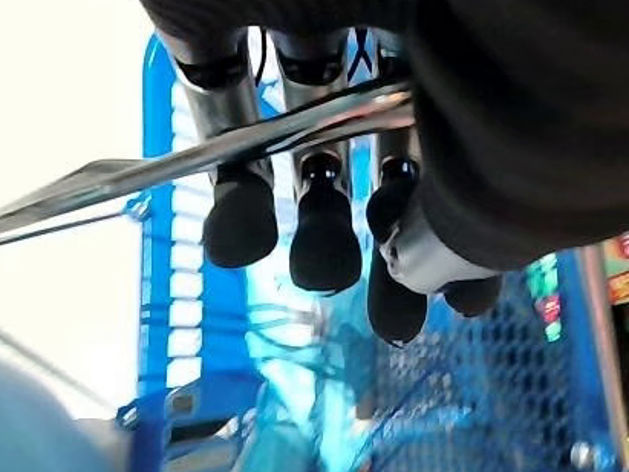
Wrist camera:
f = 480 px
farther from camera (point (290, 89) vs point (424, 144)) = point (290, 89)
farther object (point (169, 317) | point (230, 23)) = point (169, 317)
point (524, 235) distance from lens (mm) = 71
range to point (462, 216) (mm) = 74
